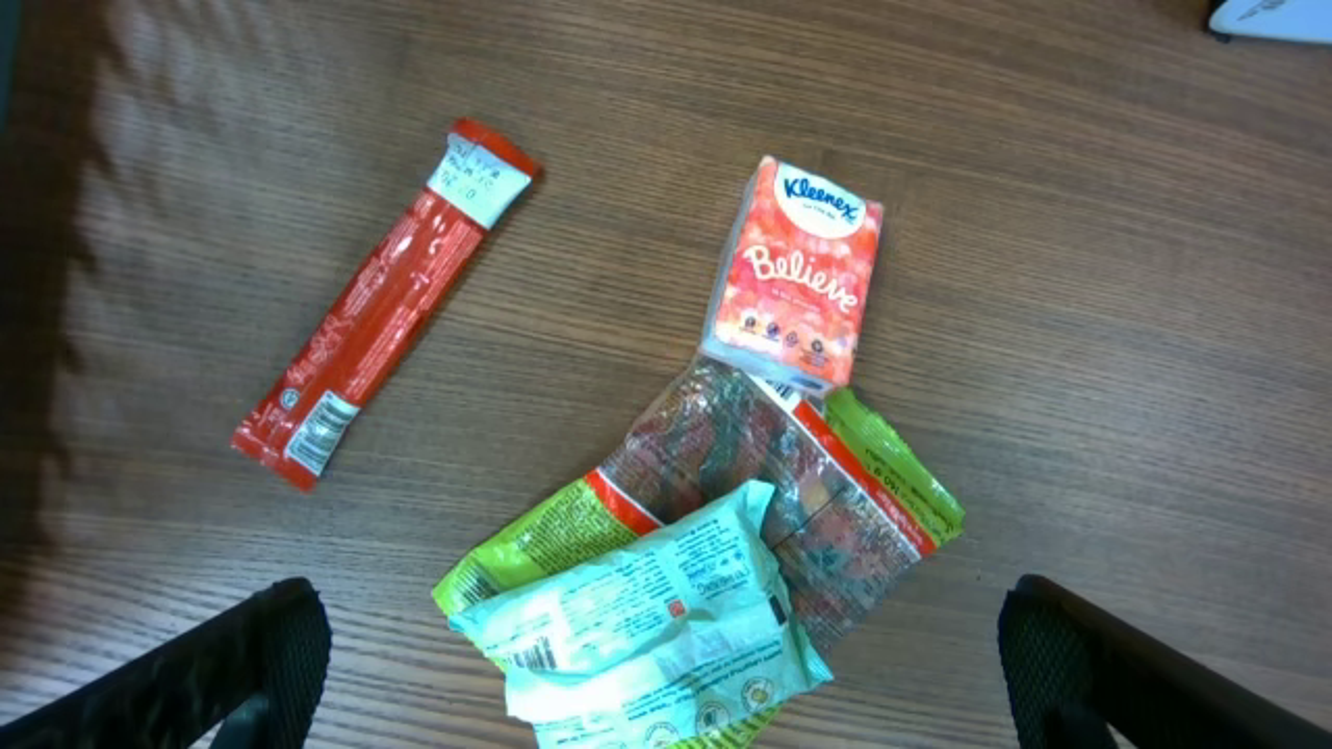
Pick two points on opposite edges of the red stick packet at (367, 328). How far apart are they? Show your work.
True size ≈ 15.2 cm
Endpoints: (269, 467), (503, 138)
Apparent size = √((503 - 269)² + (467 - 138)²) = 404 px
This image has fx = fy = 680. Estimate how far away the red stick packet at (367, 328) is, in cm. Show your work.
Depth = focal length × true size / apparent size = 680 × 15.2 / 404 = 25.6 cm
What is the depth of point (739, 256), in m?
0.233
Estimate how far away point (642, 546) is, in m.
0.244
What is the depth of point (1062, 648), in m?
0.081
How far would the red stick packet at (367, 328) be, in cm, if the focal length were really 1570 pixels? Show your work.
Depth = focal length × true size / apparent size = 1570 × 15.2 / 404 = 59.1 cm
